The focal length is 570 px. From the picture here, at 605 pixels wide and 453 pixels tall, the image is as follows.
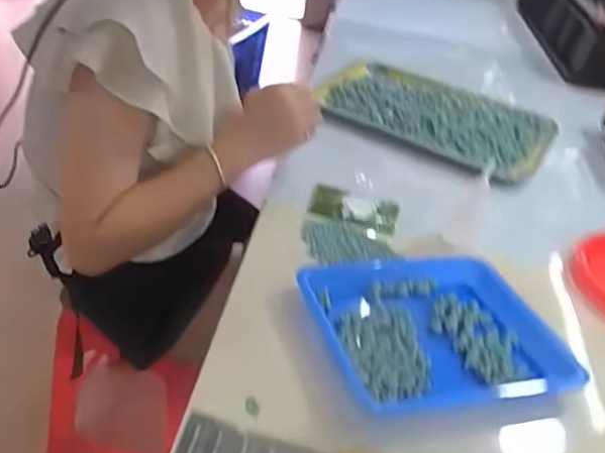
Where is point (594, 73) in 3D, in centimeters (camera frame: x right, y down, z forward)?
(54.8, -29.4, 124.1)

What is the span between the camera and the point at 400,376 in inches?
19.67

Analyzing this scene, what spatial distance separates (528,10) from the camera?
5.585ft

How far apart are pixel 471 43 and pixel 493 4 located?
0.111 metres

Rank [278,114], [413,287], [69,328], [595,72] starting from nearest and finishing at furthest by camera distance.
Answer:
[413,287] → [278,114] → [69,328] → [595,72]

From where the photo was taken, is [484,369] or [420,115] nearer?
[484,369]

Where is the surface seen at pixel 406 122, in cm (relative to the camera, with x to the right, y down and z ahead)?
(14.8, -15.6, 91.3)

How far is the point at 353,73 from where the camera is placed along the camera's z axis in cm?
105.2

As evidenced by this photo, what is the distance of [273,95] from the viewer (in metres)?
0.720

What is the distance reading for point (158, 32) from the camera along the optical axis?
0.630m

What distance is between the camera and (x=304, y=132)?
678mm

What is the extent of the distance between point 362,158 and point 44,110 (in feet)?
1.579

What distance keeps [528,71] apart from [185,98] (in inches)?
53.21

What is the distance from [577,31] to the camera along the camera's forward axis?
4.141 feet

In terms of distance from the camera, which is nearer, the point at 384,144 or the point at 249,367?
the point at 249,367

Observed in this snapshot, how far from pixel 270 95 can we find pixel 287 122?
0.077 metres

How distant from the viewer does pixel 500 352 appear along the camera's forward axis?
55.5 cm

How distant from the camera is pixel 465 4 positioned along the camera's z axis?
173.2 centimetres

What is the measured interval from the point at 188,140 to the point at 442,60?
1.270 metres

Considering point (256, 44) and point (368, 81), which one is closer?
point (368, 81)

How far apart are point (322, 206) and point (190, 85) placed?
0.718 ft

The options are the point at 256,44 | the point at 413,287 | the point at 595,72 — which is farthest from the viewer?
the point at 256,44

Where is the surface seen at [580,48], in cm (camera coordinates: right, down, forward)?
(51.7, -33.9, 122.9)
